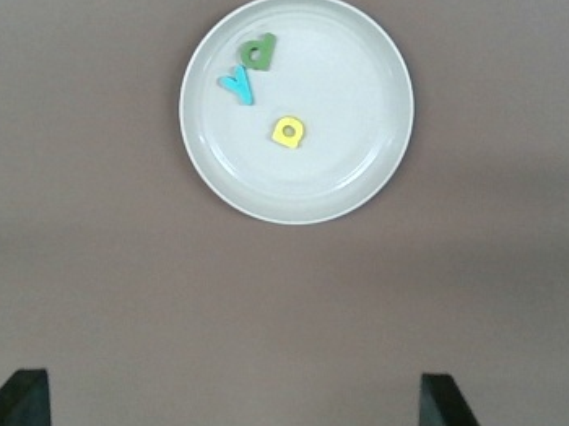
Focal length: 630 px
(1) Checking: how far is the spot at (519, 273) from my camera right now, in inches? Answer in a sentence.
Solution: The spot at (519, 273) lies at roughly 23.7 inches from the camera.
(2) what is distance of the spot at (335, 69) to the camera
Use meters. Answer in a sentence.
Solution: Measured from the camera, the spot at (335, 69) is 0.536 meters away.
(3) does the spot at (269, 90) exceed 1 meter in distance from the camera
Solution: no
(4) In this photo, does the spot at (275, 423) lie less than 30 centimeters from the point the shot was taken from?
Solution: no
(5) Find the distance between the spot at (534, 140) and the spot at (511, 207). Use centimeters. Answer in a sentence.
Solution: The actual distance between the spot at (534, 140) and the spot at (511, 207) is close to 6.4 centimeters.
